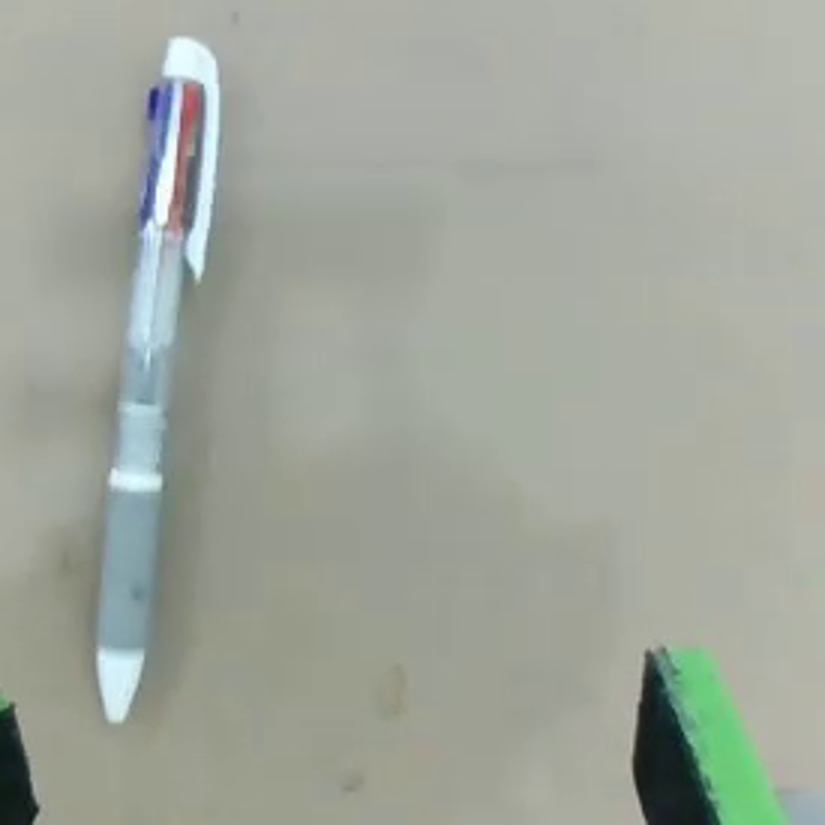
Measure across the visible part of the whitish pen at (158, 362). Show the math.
True size ≈ 14.9 cm
Edges: (120, 722), (193, 39)
Size in the image = sqrt((193 - 120)^2 + (722 - 39)^2) = 687 px
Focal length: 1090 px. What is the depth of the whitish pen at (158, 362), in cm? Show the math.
Distance = focal length * true size / size in the image = 1090 * 14.9 / 687 = 23.6 cm
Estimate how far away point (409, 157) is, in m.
0.233
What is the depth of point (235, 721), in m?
0.239
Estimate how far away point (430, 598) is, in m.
0.243
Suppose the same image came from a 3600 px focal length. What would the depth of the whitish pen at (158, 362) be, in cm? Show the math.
Distance = focal length * true size / size in the image = 3600 * 14.9 / 687 = 78.1 cm
